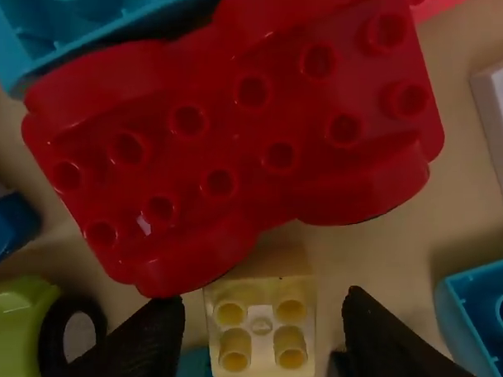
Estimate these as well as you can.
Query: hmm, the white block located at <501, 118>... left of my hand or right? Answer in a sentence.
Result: To reach the white block located at <501, 118>, the hand has to go right.
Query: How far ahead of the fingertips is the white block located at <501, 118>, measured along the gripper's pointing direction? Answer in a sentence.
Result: Counting only the direction the gripper points, the white block located at <501, 118> is ahead of the jaw tips by 2.2 cm.
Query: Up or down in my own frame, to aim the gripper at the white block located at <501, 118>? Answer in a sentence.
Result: In the gripper's own frame, the vertical direction toward the white block located at <501, 118> is up.
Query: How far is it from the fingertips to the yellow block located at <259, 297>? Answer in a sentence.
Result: Measured from the fingertips, the yellow block located at <259, 297> is 0.6 cm away.
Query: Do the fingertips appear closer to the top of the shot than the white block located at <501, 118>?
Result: No.
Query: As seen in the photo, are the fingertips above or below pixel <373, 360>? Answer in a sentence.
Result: The fingertips appear above pixel <373, 360> in the photo.
